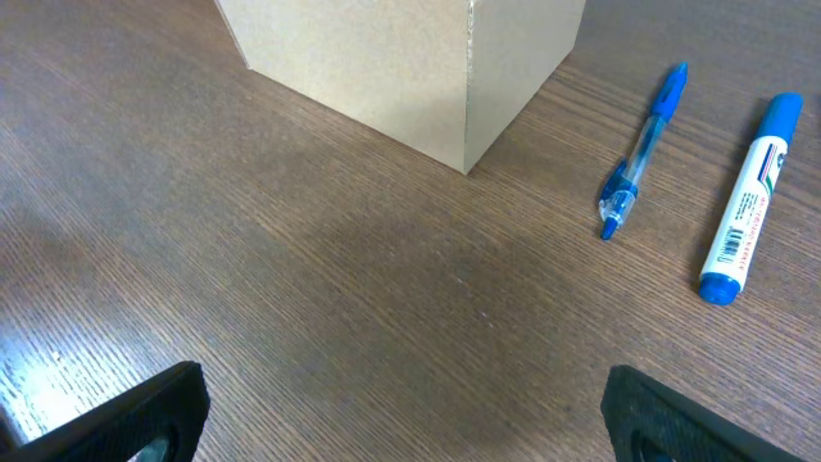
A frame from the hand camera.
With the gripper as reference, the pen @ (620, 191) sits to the right.
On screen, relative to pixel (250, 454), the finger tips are higher.
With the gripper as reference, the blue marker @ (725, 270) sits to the right.
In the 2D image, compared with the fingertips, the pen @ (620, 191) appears higher.
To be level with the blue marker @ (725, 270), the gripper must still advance 8.4 cm.
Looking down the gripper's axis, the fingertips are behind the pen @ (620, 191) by 13.1 cm.
